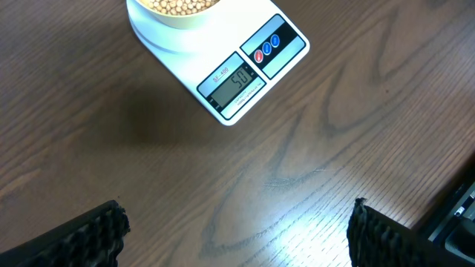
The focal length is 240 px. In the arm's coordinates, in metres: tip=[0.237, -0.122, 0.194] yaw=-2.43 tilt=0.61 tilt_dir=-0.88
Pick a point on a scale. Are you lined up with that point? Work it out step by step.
Scale: at (228, 58)
Spot straight below the gripper: (235, 186)
Gap right in the image ≈ -0.012 m
Gap up in the image ≈ 0.153 m
Image right, in the arm's axes = (cos(yaw), sin(yaw)) = (cos(-2.43), sin(-2.43)) = (-0.757, -0.653)
Image up, in the arm's axes = (-sin(yaw), cos(yaw)) = (0.653, -0.757)
Move = gap right * image right + gap up * image up = -0.012 * (-0.757, -0.653) + 0.153 * (0.653, -0.757) = (0.109, -0.108) m
New position = tip + move = (0.237, -0.122) + (0.109, -0.108) = (0.346, -0.230) m
Length of the move = sqrt(0.109^2 + (-0.108)^2) = 0.153 m
Lined up (within 0.02 m)? 0.153 >= 0.02, so no
